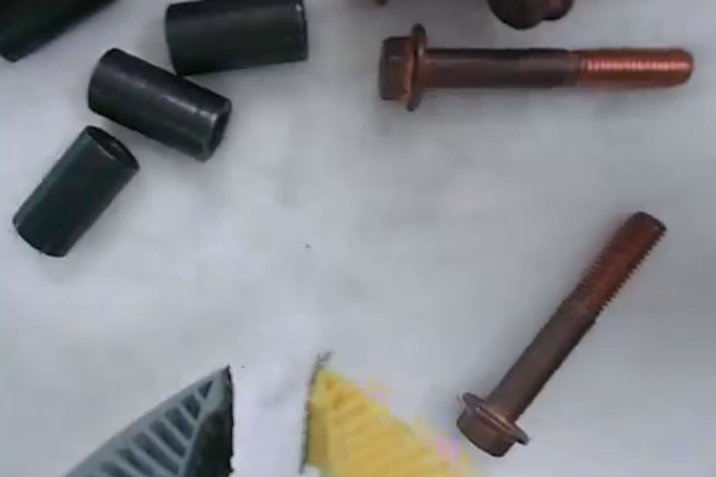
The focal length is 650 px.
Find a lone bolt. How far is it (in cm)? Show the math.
Pixel: (557, 332)
Opposite edges: (474, 443), (652, 248)
Apparent span = sqrt((652 - 474)**2 + (443 - 248)**2) = 264 px
Actual span ~ 6.8 cm
Depth = focal length * actual span / apparent span = 650 * 6.8 / 264 = 16.7 cm
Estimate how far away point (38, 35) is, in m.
0.172
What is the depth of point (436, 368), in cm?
18.4
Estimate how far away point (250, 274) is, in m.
0.186
